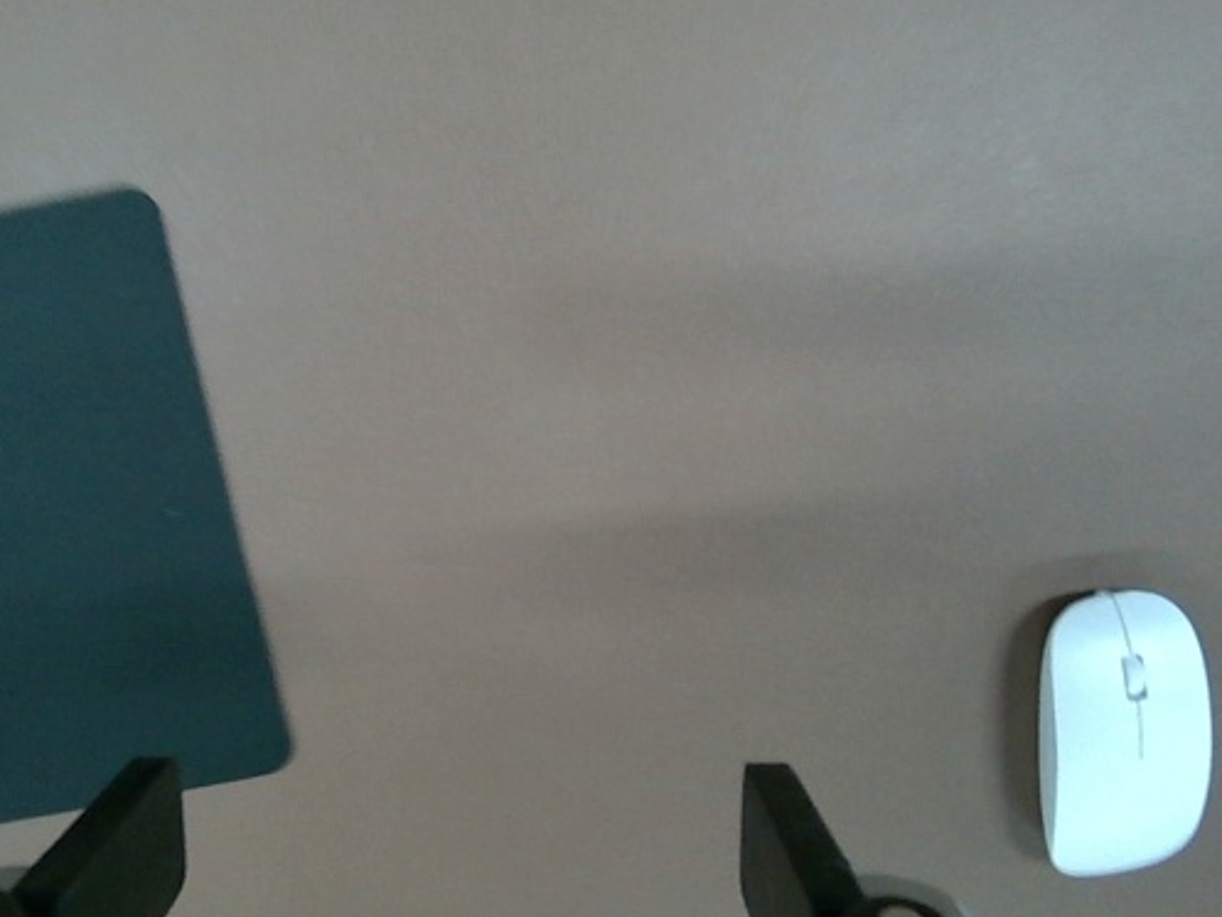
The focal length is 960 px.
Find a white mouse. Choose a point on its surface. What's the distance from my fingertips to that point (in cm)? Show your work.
Where the fingertips would meet: pixel (461, 815), depth ~ 16.4 cm
White mouse: pixel (1122, 692), depth ~ 33.4 cm
Ahead = object depth - fingertip depth = 33.4 - 16.4 = 17.0 cm
Right of the fingertips ~ 22.2 cm
Down from the fingertips ~ 2.1 cm
Straight-line distance = sqrt(ahead**2 + right**2 + down**2) = sqrt(17.0**2 + 22.2**2 + 2.1**2) = 28.0 cm
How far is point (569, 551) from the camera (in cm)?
33.5
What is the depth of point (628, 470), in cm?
33.1
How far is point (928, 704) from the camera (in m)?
0.356
